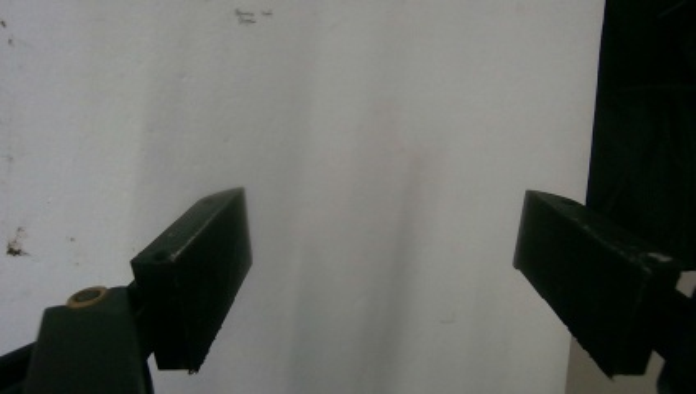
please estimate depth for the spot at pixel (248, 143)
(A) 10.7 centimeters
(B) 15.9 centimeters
(B) 15.9 centimeters
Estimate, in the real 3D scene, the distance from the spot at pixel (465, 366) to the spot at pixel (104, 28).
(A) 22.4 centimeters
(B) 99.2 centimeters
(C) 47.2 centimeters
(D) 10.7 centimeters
(A) 22.4 centimeters
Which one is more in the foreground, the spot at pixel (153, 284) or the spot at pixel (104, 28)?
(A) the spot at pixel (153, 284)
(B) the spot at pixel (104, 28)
(A) the spot at pixel (153, 284)
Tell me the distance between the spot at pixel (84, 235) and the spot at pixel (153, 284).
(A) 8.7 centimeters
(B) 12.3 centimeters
(B) 12.3 centimeters
